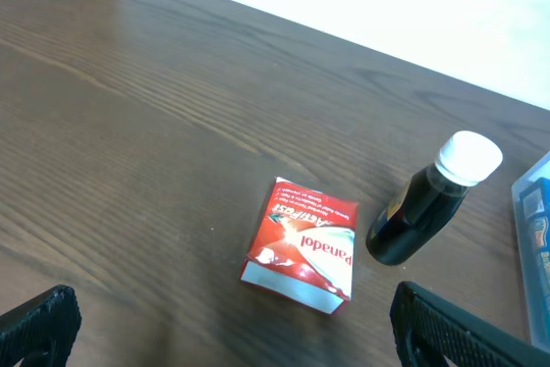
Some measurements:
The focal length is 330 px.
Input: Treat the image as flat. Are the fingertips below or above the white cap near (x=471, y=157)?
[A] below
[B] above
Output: [A]
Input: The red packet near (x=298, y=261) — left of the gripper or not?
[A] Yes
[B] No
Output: [B]
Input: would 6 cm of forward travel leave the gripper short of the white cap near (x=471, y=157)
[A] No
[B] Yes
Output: [B]
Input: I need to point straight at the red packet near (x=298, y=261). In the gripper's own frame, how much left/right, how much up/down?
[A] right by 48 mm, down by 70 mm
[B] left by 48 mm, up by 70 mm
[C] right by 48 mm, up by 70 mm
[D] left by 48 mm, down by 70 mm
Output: [A]
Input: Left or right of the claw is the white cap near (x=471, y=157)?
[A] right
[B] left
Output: [A]
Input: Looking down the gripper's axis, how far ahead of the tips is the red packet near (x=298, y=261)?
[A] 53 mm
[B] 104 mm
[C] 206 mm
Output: [B]
